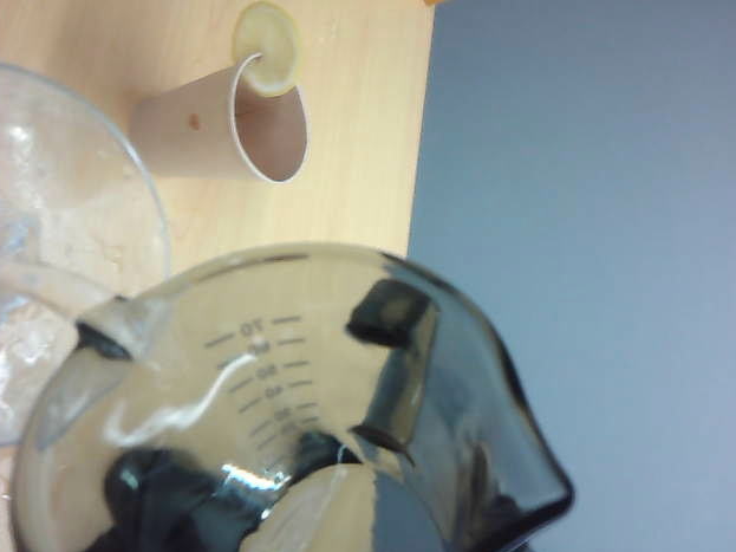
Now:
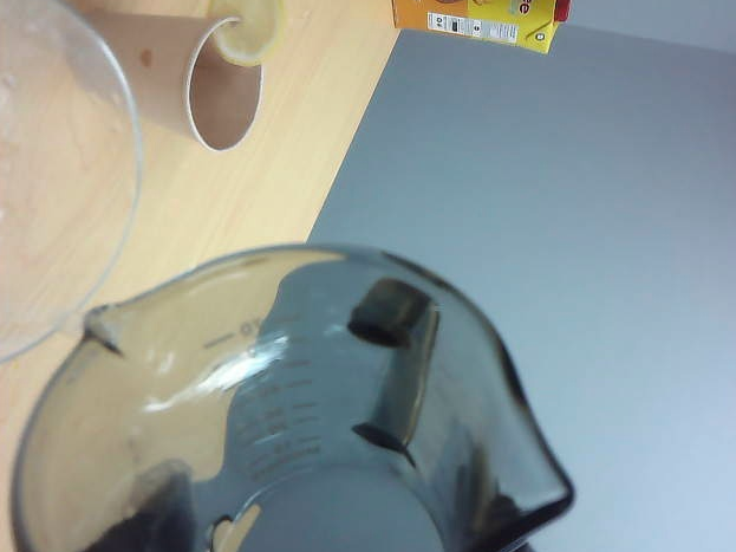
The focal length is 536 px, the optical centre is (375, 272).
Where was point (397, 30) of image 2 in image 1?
[430, 7]
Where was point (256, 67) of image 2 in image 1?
[293, 91]
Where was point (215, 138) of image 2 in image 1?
[280, 171]
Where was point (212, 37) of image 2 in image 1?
[242, 80]
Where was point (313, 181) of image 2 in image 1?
[395, 182]
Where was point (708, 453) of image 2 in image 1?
out of view
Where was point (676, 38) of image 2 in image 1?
out of view
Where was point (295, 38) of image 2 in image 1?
[332, 54]
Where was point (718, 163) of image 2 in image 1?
out of view
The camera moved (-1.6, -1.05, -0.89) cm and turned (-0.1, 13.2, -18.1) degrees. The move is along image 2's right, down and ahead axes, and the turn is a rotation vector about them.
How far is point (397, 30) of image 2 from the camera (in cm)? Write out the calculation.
Match in image 1: (430, 7)
Lens distortion: small
Without the rotation = (430, 7) rotated by (0.1, -13.2, 18.1) degrees = (387, 20)
Disparity in x = 387 - 397 = -10 px
Pixels from centre = 387 - 375 = 12 px
Depth = (focal length * move right - pixels from centre * move ahead) / disparity = (536 * (-1.6) - 12 * (-0.89)) / (-10) = (-857.6 - (-10.68)) / (-10) = -846.92 / (-10) = 84.7 cm
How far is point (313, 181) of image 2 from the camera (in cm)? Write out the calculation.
Match in image 1: (395, 182)
Lens distortion: small
Without the rotation = (395, 182) rotated by (0.1, -13.2, 18.1) degrees = (300, 171)
Disparity in x = 300 - 313 = -13 px
Pixels from centre = 300 - 375 = -75 px
Depth = (focal length * move right - pixels from centre * move ahead) / disparity = (536 * (-1.6) - (-75) * (-0.89)) / (-13) = (-857.6 - 66.75) / (-13) = -924.35 / (-13) = 71.1 cm
